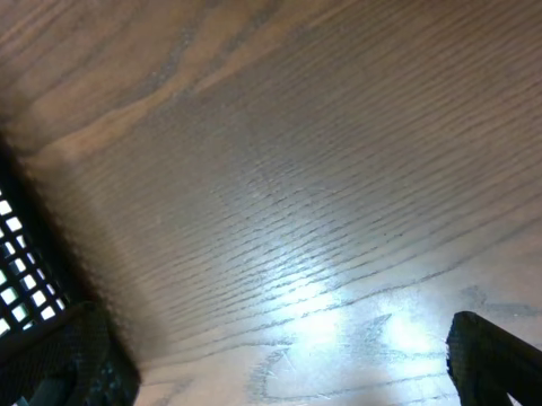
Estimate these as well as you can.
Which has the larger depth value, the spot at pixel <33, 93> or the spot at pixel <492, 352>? the spot at pixel <33, 93>
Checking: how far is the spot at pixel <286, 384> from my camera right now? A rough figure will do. about 27 centimeters
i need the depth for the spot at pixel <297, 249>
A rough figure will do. about 24 centimeters
